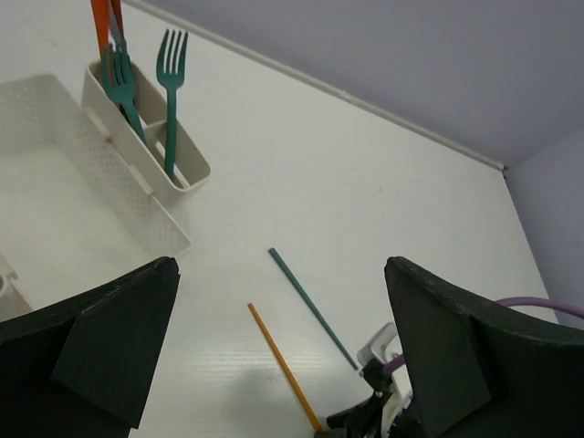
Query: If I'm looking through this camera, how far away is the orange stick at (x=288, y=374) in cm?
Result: 39.9
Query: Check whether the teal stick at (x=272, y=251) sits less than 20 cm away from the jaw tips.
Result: No.
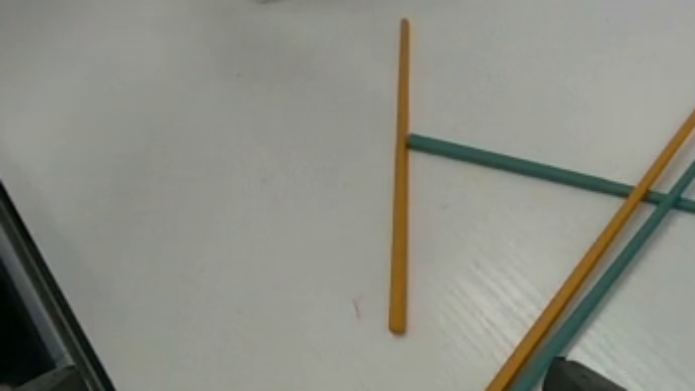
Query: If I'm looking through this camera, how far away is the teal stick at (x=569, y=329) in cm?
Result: 33.7
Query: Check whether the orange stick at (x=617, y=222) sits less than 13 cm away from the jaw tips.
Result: No.
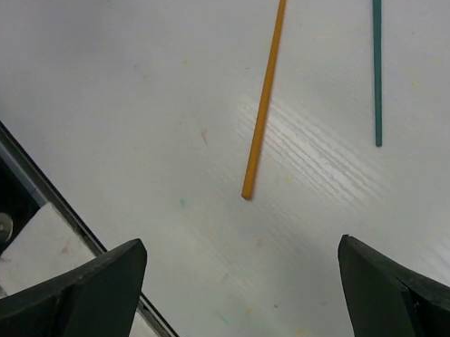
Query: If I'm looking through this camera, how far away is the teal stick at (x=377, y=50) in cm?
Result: 25.8
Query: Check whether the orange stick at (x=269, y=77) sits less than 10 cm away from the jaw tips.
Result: No.
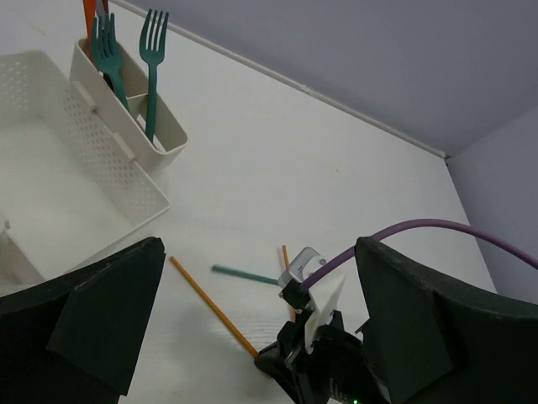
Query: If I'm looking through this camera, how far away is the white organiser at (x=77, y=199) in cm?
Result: 36.0
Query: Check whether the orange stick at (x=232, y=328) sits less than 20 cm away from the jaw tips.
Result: No.
